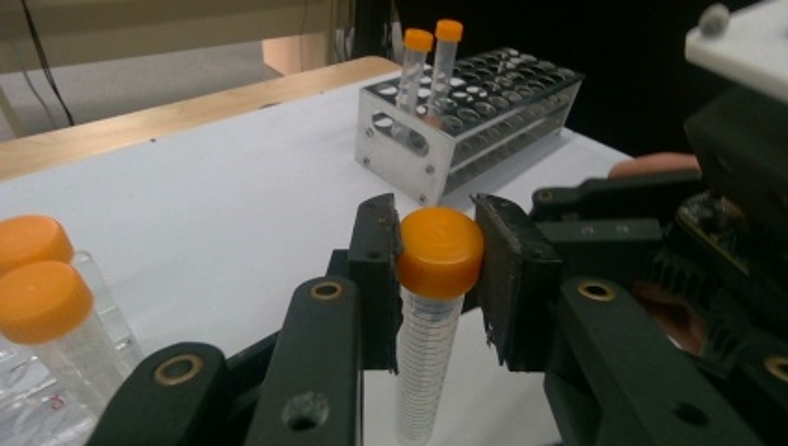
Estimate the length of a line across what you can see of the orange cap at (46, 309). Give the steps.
Physical size ~ 2.1 cm
Endpoints: (46, 262), (46, 341)
Size in the image = 341 - 262 = 79 px
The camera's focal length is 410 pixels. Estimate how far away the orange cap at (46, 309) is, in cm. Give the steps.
Depth = focal length * physical size / size in the image = 410 * 2.1 / 79 = 10.9 cm
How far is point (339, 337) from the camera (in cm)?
5.9
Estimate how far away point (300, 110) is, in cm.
45.2
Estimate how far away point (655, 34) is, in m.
0.84
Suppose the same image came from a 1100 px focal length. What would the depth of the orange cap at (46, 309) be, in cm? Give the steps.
Depth = focal length * physical size / size in the image = 1100 * 2.1 / 79 = 29.2 cm
